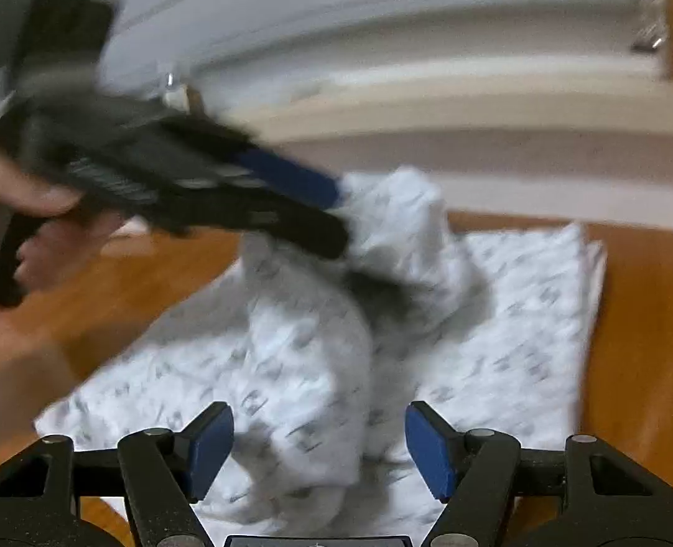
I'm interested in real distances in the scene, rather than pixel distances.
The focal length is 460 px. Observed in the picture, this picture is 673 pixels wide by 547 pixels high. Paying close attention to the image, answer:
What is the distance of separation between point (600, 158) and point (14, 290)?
0.441 m

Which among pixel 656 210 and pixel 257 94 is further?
pixel 257 94

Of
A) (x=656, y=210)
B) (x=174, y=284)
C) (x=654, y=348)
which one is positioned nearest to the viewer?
(x=654, y=348)

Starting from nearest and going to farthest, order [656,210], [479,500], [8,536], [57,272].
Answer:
1. [8,536]
2. [479,500]
3. [57,272]
4. [656,210]

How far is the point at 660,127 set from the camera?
11.11 inches

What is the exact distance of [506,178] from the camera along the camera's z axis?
0.435 meters

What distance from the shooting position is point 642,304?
0.890ft

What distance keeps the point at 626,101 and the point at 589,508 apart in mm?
345

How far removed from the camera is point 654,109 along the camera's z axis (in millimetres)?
282

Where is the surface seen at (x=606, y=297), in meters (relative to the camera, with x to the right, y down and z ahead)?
(0.191, 0.013, 0.287)

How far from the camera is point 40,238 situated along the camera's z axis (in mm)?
169

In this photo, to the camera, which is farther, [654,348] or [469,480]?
[654,348]

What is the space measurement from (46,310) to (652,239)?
26.20 inches

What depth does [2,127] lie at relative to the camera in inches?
5.35

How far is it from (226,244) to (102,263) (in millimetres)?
207

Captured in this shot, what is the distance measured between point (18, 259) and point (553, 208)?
0.432 m

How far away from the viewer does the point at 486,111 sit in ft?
1.181

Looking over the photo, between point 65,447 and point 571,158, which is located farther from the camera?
point 571,158

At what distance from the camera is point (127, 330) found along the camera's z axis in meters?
0.397

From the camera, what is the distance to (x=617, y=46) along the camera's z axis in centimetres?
33.1

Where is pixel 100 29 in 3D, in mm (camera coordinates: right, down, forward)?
(-108, -118, 176)

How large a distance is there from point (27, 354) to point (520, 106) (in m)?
0.529

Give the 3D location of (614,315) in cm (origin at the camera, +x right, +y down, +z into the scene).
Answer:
(18.6, 2.4, 26.9)
